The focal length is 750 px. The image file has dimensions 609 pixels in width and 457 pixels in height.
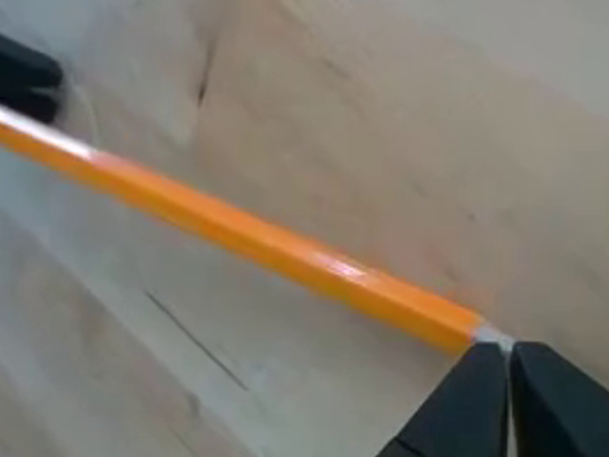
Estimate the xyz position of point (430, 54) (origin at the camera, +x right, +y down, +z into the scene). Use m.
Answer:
(0.019, -0.026, 0.113)

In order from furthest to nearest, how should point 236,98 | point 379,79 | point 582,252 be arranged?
point 236,98
point 379,79
point 582,252

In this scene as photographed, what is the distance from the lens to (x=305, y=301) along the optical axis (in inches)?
5.36

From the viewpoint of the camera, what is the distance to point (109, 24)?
16.9 centimetres

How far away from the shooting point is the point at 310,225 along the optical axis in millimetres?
133

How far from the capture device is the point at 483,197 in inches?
4.26

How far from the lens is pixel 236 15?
0.464 feet

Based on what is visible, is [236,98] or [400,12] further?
[236,98]

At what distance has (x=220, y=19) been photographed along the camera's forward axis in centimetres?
14.5

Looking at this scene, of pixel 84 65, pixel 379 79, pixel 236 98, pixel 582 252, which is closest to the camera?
pixel 582 252

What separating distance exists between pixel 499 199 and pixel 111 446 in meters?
0.121

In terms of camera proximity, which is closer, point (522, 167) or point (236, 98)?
point (522, 167)

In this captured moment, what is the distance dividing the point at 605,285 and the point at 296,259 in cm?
5.2

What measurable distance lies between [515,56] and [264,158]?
0.053 m

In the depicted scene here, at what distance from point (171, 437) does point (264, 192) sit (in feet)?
0.202

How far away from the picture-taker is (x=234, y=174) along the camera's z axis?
146 mm

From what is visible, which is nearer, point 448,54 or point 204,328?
point 448,54

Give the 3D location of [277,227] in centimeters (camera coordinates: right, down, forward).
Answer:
(-0.4, 0.0, 13.6)

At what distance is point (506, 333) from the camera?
0.352 feet

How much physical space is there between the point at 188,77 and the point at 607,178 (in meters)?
0.087

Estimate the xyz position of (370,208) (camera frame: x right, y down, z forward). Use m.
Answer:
(0.011, -0.003, 0.124)

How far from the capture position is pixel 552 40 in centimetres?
9.8

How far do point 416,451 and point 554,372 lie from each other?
0.027 metres
